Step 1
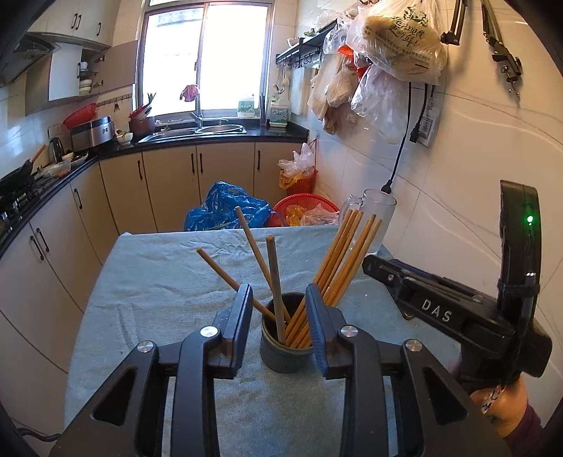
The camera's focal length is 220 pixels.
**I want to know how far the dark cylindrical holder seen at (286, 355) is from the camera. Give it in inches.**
The camera is separated from the dark cylindrical holder seen at (286, 355) by 8.7 inches.

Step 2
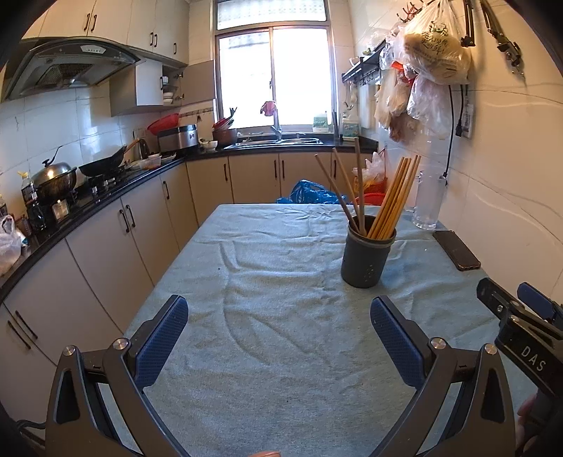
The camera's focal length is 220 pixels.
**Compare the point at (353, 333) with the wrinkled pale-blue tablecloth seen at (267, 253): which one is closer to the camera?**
Of the point at (353, 333) and the wrinkled pale-blue tablecloth seen at (267, 253), the shallower in depth is the point at (353, 333).

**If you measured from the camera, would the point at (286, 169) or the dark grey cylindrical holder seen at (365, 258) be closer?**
Weighing the point at (286, 169) against the dark grey cylindrical holder seen at (365, 258) for camera distance, the nearer is the dark grey cylindrical holder seen at (365, 258).

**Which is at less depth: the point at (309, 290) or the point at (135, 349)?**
Depth-wise, of the point at (309, 290) and the point at (135, 349), the nearer is the point at (135, 349).

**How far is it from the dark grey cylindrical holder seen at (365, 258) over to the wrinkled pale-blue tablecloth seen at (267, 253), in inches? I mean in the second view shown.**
The distance separating the dark grey cylindrical holder seen at (365, 258) and the wrinkled pale-blue tablecloth seen at (267, 253) is roughly 8.1 inches.

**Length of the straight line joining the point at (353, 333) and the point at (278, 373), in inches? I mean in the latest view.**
Taking depth into account, the point at (353, 333) and the point at (278, 373) are 4.6 inches apart.

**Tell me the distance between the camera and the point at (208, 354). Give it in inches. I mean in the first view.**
From where the picture was taken, the point at (208, 354) is about 2.8 inches away.

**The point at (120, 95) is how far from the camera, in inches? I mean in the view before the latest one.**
The distance between the lens and the point at (120, 95) is 45.5 inches.

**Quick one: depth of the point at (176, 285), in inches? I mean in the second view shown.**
The photo places the point at (176, 285) at a depth of 14.0 inches.

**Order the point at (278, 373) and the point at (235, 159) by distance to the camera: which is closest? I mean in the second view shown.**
Comparing the point at (278, 373) with the point at (235, 159), the nearer to the camera is the point at (278, 373).

